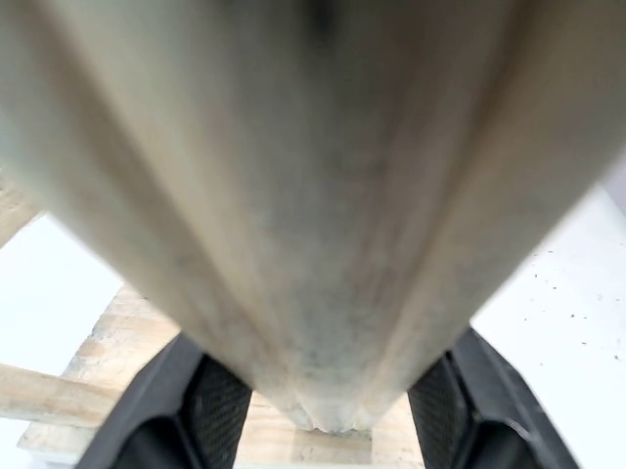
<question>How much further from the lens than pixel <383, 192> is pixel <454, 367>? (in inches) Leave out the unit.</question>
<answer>0.8</answer>
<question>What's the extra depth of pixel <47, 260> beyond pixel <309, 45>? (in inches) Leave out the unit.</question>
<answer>9.7</answer>
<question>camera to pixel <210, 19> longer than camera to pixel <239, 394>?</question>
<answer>no</answer>
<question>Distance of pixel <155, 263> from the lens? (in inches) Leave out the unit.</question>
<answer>1.9</answer>
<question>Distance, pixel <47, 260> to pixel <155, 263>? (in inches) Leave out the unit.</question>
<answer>12.8</answer>
